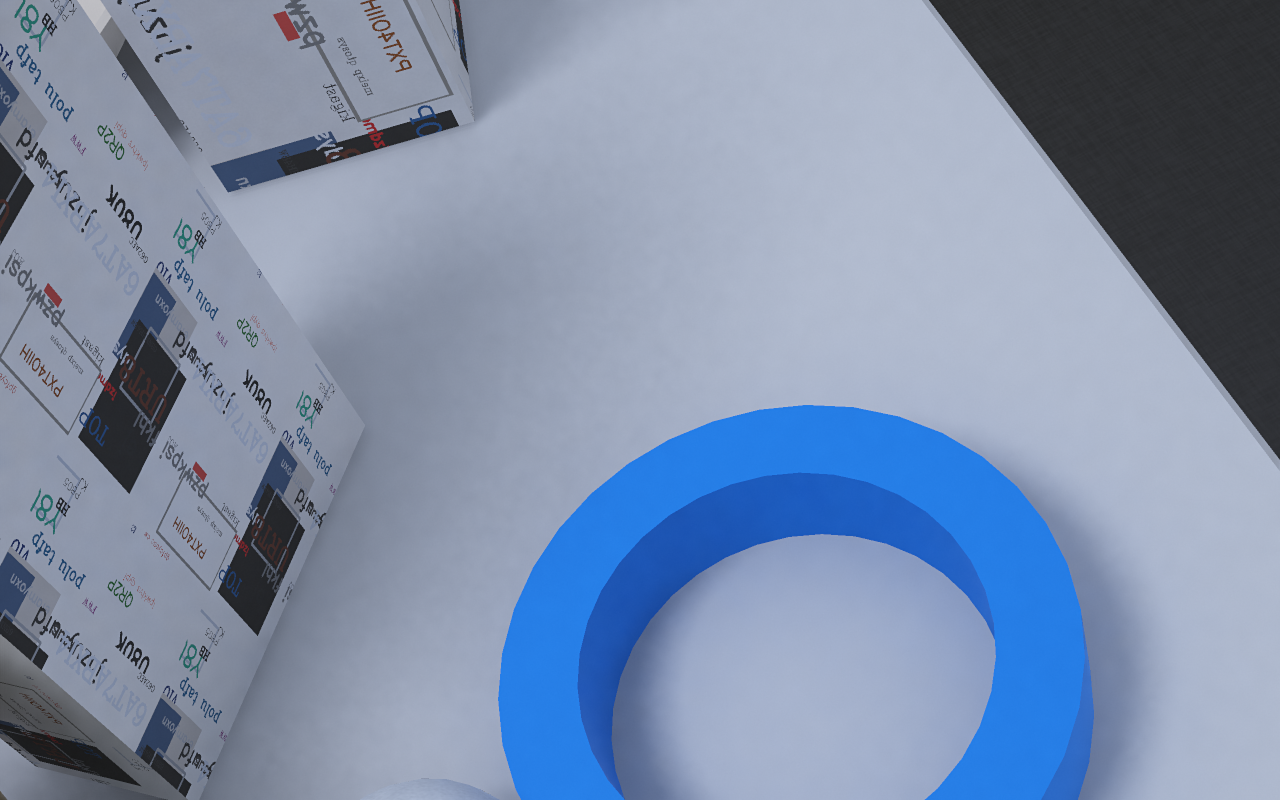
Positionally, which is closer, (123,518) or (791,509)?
(123,518)

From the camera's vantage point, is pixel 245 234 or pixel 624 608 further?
pixel 245 234

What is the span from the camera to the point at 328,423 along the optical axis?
1.407 feet

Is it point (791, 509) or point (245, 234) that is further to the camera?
point (245, 234)

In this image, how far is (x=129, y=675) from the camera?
37.5cm

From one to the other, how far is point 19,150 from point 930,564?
184 millimetres

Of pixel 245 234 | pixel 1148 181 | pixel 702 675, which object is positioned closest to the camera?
pixel 702 675

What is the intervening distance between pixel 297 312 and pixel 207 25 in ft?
0.223

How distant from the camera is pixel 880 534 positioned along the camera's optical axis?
393 mm

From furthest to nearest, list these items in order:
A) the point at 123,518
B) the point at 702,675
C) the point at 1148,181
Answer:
the point at 1148,181, the point at 702,675, the point at 123,518

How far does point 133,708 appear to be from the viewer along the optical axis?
14.86 inches

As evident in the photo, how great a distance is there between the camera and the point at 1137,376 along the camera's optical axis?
1.320 feet

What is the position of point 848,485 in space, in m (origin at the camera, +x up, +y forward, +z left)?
(-0.016, 0.381, -0.039)

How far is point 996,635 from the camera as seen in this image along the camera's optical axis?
1.159 ft

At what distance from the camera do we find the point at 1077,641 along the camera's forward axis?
0.349 metres

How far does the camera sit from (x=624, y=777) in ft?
1.256

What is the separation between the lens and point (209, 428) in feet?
1.273

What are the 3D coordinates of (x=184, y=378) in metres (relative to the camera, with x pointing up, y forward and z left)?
(0.004, 0.378, 0.085)

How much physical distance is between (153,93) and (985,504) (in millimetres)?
262

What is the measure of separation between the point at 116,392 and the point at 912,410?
0.157 metres

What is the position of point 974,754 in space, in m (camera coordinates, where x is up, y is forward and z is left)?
(-0.060, 0.342, -0.057)

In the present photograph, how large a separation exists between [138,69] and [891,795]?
0.286 metres

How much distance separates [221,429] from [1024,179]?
0.178m
